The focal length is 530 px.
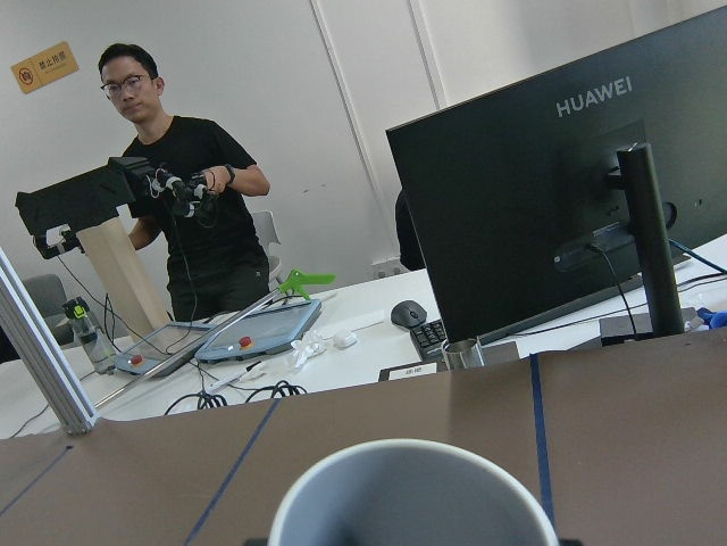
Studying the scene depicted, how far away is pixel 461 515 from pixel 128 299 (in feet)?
5.394

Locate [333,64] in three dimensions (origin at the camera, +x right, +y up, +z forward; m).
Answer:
(-0.148, 0.973, 2.474)

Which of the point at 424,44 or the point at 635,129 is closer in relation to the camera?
the point at 635,129

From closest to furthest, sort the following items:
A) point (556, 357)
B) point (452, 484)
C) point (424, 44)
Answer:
point (452, 484) < point (556, 357) < point (424, 44)

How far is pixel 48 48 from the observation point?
8.657 ft

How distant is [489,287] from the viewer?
2.389ft

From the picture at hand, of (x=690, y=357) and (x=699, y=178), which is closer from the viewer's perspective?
(x=690, y=357)

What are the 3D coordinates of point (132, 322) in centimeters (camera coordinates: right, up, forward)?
(-73.1, -16.1, 165.1)

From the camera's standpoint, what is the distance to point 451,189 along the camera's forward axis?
2.204 ft

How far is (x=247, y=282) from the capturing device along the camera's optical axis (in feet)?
6.189

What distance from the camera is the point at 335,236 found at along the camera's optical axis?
2784 mm

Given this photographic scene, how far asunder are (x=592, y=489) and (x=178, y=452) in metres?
0.587

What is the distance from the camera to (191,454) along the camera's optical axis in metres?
0.778

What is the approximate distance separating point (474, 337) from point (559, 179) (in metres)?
0.245

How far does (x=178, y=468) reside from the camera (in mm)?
757

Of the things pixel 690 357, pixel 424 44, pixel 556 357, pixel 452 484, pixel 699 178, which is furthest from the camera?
pixel 424 44

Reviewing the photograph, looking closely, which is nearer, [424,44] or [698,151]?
[698,151]

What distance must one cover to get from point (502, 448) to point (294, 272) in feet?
3.072

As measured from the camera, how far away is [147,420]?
3.029 ft

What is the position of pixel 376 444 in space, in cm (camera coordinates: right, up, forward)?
(0.4, -5.4, 16.4)

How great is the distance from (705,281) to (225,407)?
2.810 feet

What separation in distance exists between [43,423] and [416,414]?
1.122 m

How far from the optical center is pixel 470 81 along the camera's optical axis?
243.0 cm
